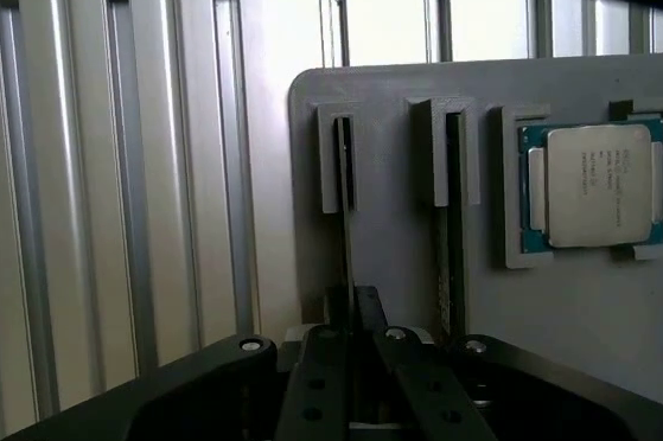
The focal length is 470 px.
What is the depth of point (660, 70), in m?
0.17
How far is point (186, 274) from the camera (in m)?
0.18
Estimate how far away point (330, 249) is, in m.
0.18
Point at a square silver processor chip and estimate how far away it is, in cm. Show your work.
Location: (598, 164)
Edge pixels: (600, 125), (600, 245)
Apparent size = 245 - 125 = 120 px
Real size ≈ 4.2 cm
Depth = focal length · real size / apparent size = 470 · 4.2 / 120 = 16.4 cm
